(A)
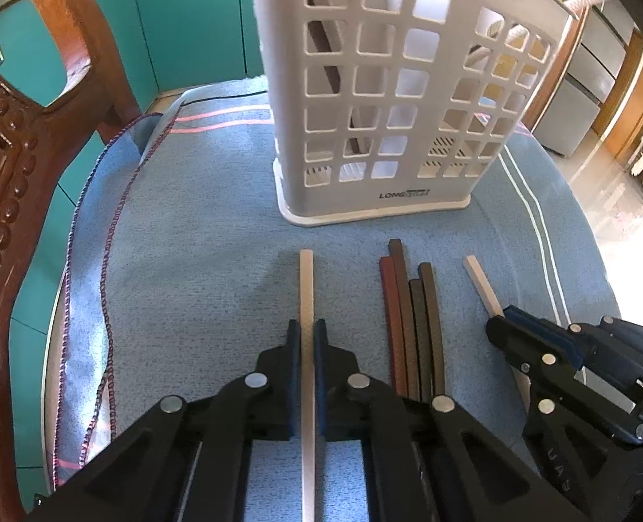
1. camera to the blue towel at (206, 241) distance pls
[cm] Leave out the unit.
13.8
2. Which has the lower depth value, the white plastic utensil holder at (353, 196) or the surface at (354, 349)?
surface at (354, 349)
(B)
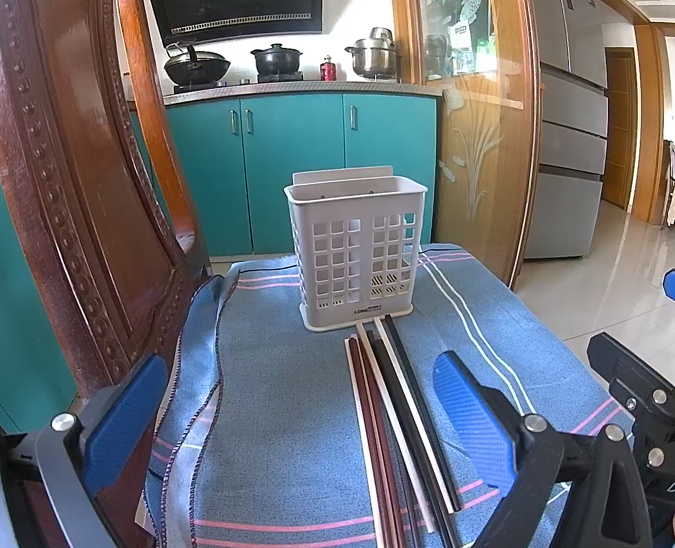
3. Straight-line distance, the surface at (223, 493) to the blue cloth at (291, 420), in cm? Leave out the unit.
8.8
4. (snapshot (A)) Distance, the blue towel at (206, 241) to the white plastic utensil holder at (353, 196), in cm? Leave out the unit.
8.3
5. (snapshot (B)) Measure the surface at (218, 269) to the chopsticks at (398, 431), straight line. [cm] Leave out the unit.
127.7
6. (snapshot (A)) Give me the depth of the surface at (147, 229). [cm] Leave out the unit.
13.1
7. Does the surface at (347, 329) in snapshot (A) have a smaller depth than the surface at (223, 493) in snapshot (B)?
yep
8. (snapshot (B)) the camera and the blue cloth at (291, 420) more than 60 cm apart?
nope
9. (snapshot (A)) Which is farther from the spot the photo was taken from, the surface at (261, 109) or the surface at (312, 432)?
surface at (261, 109)
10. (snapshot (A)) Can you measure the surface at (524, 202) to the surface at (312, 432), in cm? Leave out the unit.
21.4
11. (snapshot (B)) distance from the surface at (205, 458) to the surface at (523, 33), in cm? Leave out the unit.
109.4
